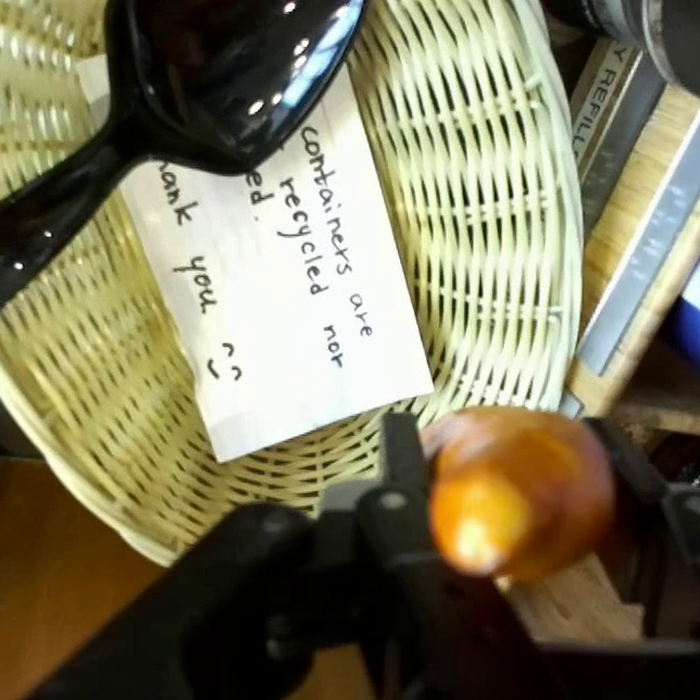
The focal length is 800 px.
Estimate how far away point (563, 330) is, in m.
0.251
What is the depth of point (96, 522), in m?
0.279
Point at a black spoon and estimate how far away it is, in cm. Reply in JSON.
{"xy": [39, 222], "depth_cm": 19.6}
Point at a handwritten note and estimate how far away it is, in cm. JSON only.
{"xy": [315, 386], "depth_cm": 27.5}
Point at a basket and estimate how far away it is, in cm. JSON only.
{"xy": [496, 212], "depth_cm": 24.5}
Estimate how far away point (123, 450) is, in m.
0.258
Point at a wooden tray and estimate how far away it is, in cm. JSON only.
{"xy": [636, 196], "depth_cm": 24.8}
